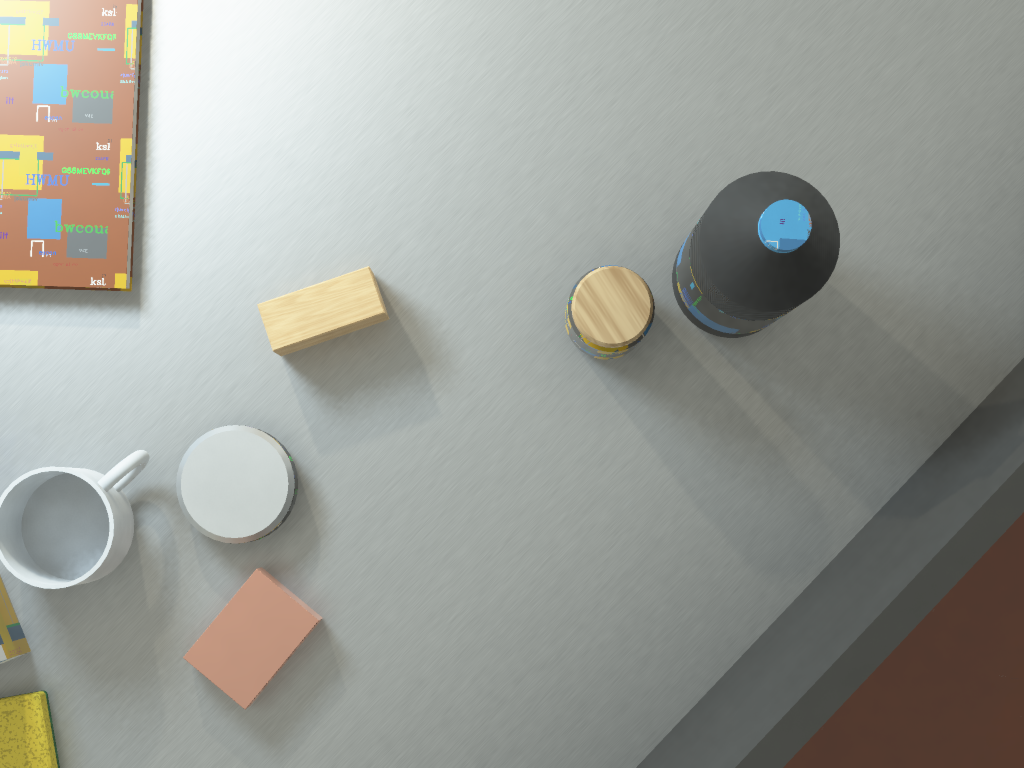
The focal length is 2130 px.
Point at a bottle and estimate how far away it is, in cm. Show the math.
Pixel: (756, 254)
Edge pixels: (702, 216), (810, 297)
Apparent span = sqrt((810 - 702)^2 + (297 - 216)^2) = 135 px
True span ≈ 8.4 cm
Distance = focal length * true span / apparent span = 2130 * 8.4 / 135 = 132.5 cm
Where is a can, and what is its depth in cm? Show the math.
Pixel: (237, 484)
Edge pixels: (176, 484), (297, 484)
Apparent span = 297 - 176 = 121 px
True span ≈ 8.6 cm
Distance = focal length * true span / apparent span = 2130 * 8.6 / 121 = 151.4 cm
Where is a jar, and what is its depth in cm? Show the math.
Pixel: (609, 312)
Edge pixels: (578, 281), (639, 342)
Apparent span = sqrt((639 - 578)^2 + (342 - 281)^2) = 86 px
True span ≈ 6.0 cm
Distance = focal length * true span / apparent span = 2130 * 6.0 / 86 = 148.6 cm
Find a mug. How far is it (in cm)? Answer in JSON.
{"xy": [68, 523], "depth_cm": 155.7}
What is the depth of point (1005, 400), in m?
1.479
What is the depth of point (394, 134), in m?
1.576
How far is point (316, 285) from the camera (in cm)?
151.4
